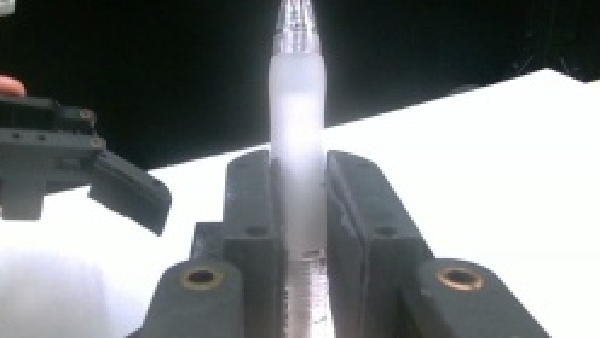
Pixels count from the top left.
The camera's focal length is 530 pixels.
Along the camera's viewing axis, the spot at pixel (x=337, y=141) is 40.6 cm out.
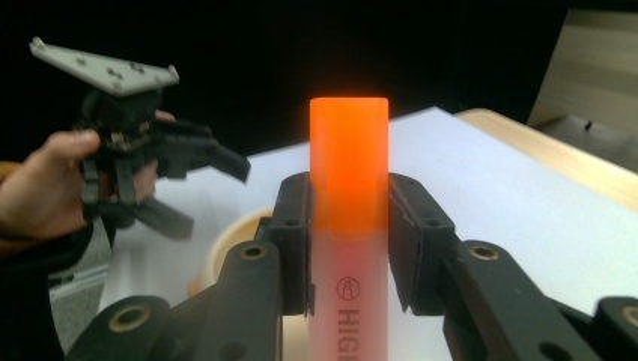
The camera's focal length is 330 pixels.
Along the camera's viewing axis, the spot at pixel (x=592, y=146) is 159.4 cm out.
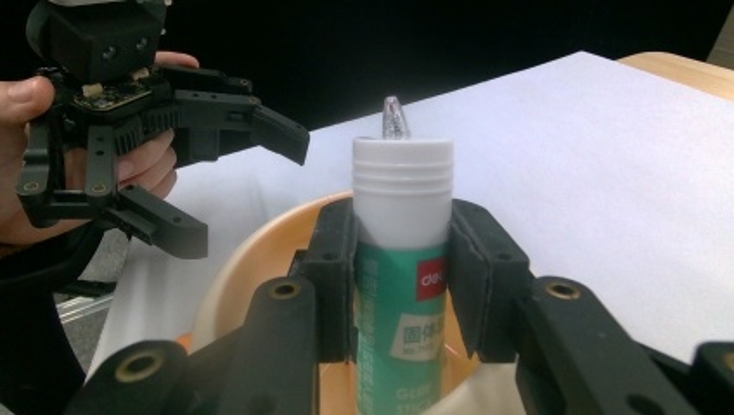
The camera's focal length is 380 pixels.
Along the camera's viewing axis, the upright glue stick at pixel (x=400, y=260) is 8.8 cm out.
